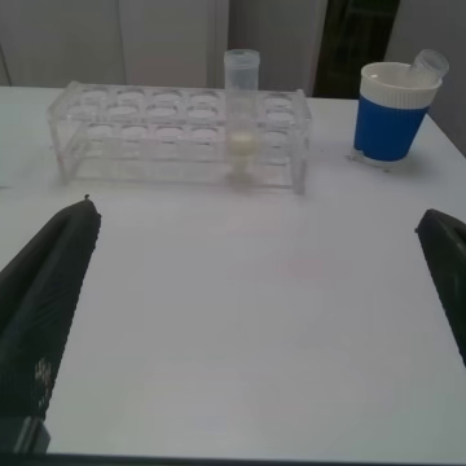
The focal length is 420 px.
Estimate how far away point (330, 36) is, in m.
2.456
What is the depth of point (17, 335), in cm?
7.9
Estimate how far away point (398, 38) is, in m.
1.410
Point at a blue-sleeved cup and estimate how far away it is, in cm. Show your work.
Position in the image: (398, 91)
Edges: (392, 163), (402, 64)
Span in the image = √((402 − 392)² + (163 − 64)²) = 100 px
Physical span ≈ 10.3 cm
Depth = focal length × physical span / span in the image = 420 × 10.3 / 100 = 43.3 cm
